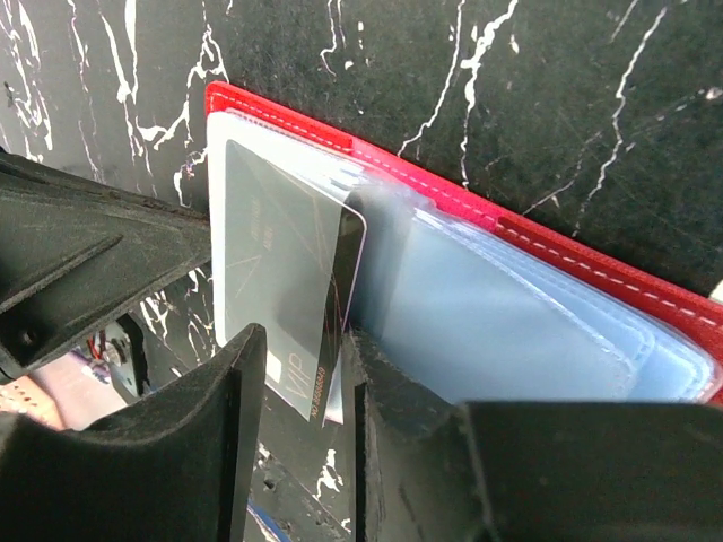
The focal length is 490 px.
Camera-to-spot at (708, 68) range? The spot at (708, 68) lies at roughly 78 millimetres from the camera.
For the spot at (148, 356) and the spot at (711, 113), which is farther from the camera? Ranking the spot at (148, 356) and the spot at (711, 113) by depth, the farther comes out as the spot at (148, 356).
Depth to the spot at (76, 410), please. The spot at (76, 410) is at a depth of 546 millimetres.
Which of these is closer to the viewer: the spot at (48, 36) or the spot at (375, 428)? Of the spot at (48, 36) and the spot at (375, 428), the camera is closer to the spot at (375, 428).
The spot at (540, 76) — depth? The spot at (540, 76) is at a depth of 94 millimetres.
